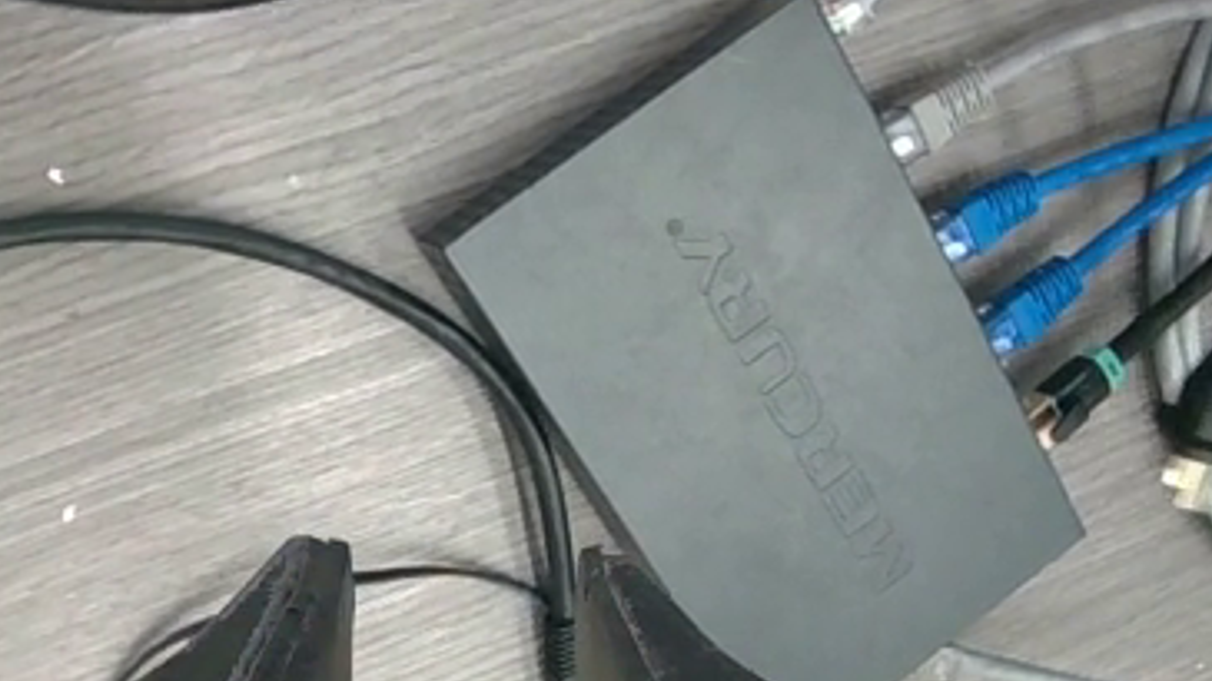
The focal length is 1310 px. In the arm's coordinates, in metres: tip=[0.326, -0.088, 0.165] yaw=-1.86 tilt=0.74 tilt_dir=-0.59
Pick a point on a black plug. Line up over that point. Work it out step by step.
Black plug: pixel (1210, 426)
Where the gripper would land: (286, 375)
Offset right in the image ≈ 0.249 m
Offset up in the image ≈ -0.022 m
Image right, in the arm's axes = (cos(yaw), sin(yaw)) = (cos(-1.86), sin(-1.86)) = (-0.285, -0.958)
Image up, in the arm's axes = (-sin(yaw), cos(yaw)) = (0.958, -0.285)
Move = offset right × image right + offset up × image up = 0.249 × (-0.285, -0.958) + (-0.022) × (0.958, -0.285) = (-0.092, -0.232) m
Goal = tip + move = (0.326, -0.088) + (-0.092, -0.232) = (0.234, -0.320) m
Distance to move = √((-0.092)² + (-0.232)²) = 0.250 m
Lined up before the move (within 0.02 m)? 0.250 ≥ 0.02, so no
